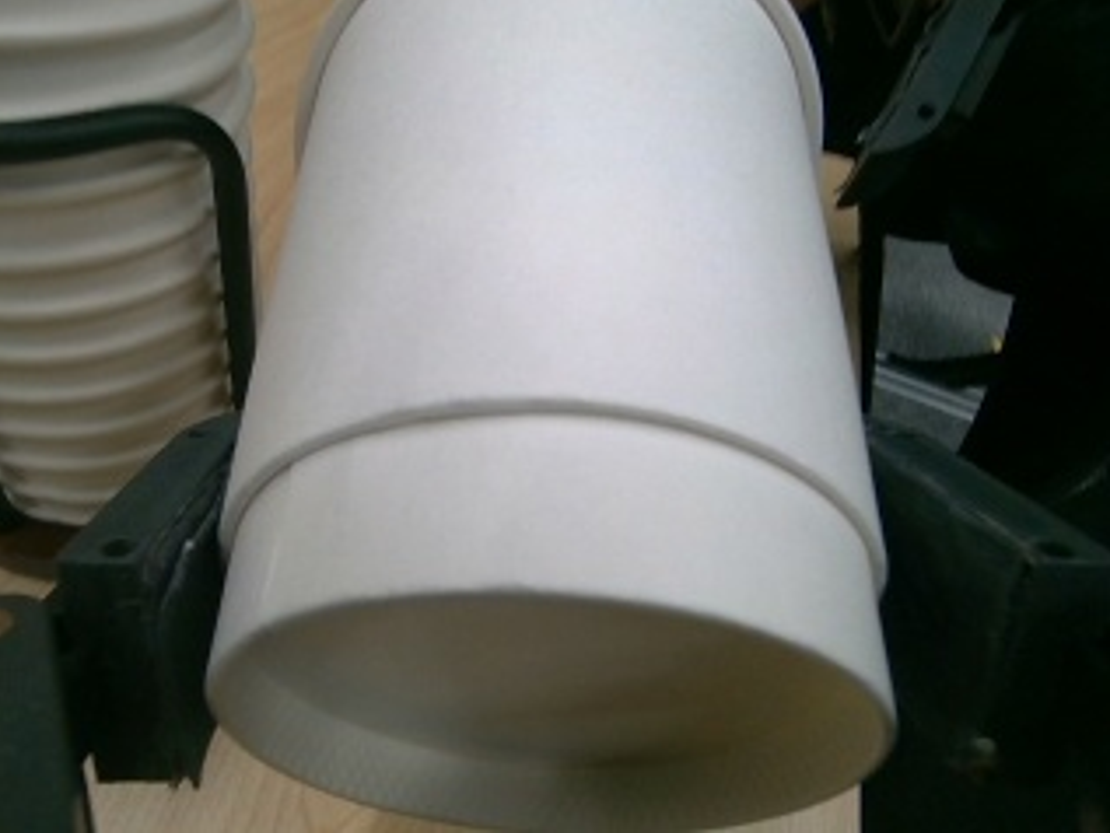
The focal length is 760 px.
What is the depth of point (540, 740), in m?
0.084
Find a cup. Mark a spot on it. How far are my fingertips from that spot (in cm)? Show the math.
Where the fingertips would meet: pixel (523, 463), depth ~ 11.4 cm
Cup: pixel (540, 344), depth ~ 5.9 cm
Ahead = object depth - fingertip depth = 5.9 - 11.4 = -5.5 cm
Right of the fingertips ~ -0.3 cm
Down from the fingertips ~ -1.3 cm
Straight-line distance = sqrt(ahead**2 + right**2 + down**2) = sqrt((-5.5)**2 + (-0.3)**2 + (-1.3)**2) = 5.7 cm
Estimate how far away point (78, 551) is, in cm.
6.7
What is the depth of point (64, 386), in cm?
16.2
